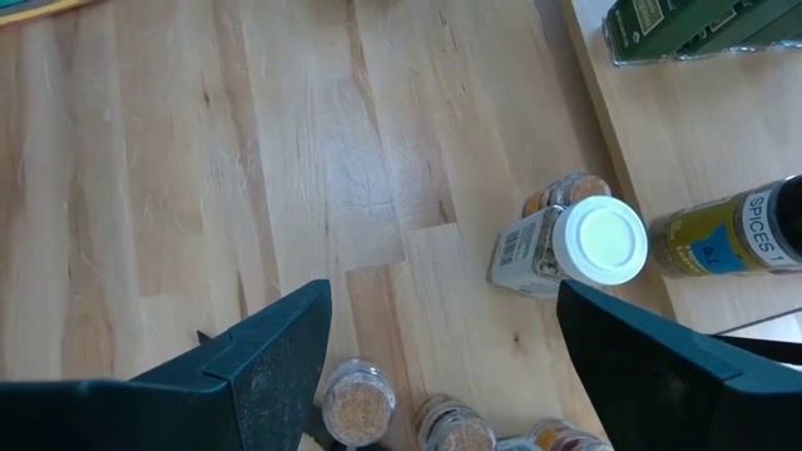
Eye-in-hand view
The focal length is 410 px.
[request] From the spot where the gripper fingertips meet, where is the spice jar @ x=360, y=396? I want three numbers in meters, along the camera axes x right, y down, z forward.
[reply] (-0.035, 0.070, 0.101)
